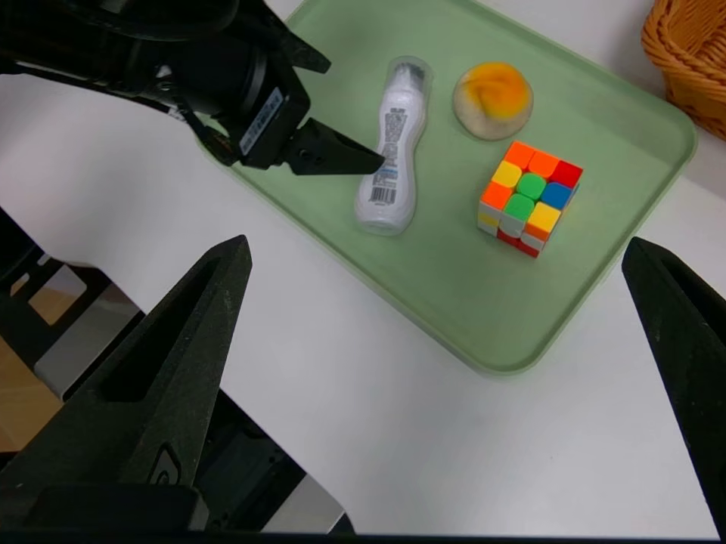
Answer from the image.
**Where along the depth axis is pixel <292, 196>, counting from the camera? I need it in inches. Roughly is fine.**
Estimated at 17 inches.

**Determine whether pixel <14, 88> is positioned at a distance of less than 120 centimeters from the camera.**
Yes

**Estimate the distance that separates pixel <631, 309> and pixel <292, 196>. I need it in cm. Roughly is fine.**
roughly 30 centimeters

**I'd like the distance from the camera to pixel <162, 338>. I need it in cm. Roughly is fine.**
9 centimeters or so.

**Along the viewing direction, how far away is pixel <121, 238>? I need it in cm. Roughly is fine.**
47 centimeters from the camera.

